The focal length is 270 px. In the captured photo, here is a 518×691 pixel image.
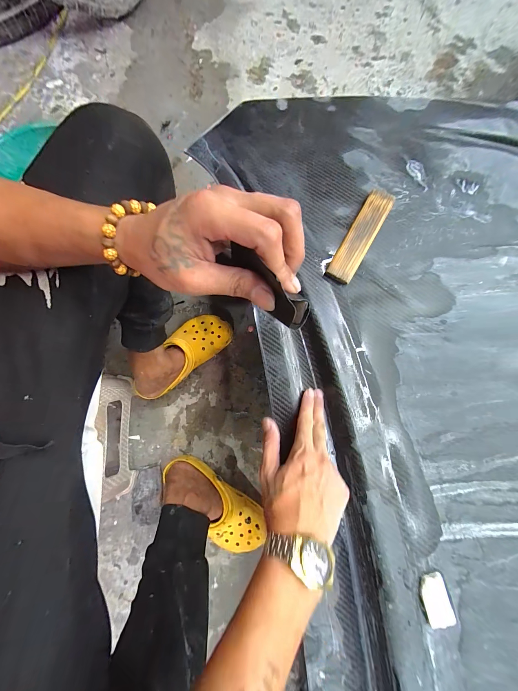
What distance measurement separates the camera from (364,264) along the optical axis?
1.235 ft

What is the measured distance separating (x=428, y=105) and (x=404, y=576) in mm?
688

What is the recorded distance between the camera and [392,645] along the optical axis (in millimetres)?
284

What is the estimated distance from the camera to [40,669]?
0.915 feet

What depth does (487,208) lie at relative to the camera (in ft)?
1.304

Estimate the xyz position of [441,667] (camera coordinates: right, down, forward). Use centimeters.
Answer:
(19.5, 34.4, 28.4)

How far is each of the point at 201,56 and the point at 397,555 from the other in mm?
1311

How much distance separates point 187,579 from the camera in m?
0.373

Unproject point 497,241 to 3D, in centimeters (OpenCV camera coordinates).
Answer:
(34.0, -14.8, 37.9)

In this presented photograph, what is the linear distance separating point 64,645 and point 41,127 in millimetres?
786

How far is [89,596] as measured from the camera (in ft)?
1.090

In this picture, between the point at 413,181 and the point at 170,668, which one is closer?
the point at 170,668

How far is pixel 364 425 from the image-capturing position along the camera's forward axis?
1.080 feet

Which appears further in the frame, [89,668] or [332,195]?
[332,195]

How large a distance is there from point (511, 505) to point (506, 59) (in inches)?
54.12

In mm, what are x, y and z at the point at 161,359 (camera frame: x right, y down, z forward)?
(-199, 29, 542)

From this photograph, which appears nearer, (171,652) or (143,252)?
(143,252)

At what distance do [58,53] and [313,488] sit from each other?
1.376 meters

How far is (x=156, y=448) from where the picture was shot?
25.03 inches

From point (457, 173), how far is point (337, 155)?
0.186m

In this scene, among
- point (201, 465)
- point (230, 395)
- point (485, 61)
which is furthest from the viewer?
point (485, 61)

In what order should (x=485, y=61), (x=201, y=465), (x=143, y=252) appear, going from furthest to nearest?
(x=485, y=61) > (x=201, y=465) > (x=143, y=252)

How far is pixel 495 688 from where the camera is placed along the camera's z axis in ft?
0.913
